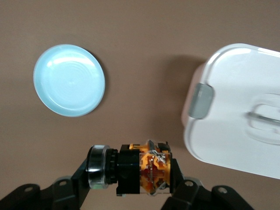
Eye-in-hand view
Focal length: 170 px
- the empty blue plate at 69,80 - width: 18.9 centimeters
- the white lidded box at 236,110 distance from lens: 31.6 centimeters
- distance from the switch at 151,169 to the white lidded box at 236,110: 25.5 centimeters
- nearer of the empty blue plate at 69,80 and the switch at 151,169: The switch
